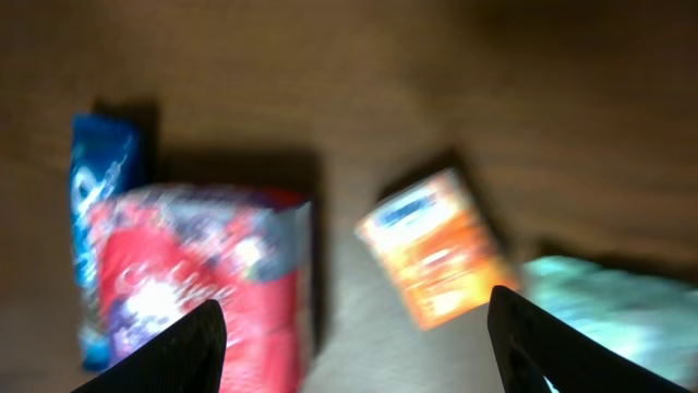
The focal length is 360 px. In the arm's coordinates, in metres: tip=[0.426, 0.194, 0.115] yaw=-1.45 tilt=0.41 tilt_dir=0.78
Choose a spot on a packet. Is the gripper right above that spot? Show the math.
Packet: pixel (425, 234)
Going straight down, the gripper lands at: (393, 241)
Offset right in the image ~ 0.017 m
Offset up in the image ~ 0.006 m
Image right, in the arm's axes = (cos(yaw), sin(yaw)) = (cos(-1.45), sin(-1.45)) = (0.121, -0.993)
Image up, in the arm's axes = (-sin(yaw), cos(yaw)) = (0.993, 0.121)
Move = offset right * image right + offset up * image up = 0.017 * (0.121, -0.993) + 0.006 * (0.993, 0.121) = (0.008, -0.016) m
New position = tip + move = (0.426, 0.194) + (0.008, -0.016) = (0.434, 0.178) m
Distance to move = sqrt(0.008**2 + (-0.016)**2) = 0.018 m
Lined up (within 0.02 m)? 0.018 < 0.02, so yes
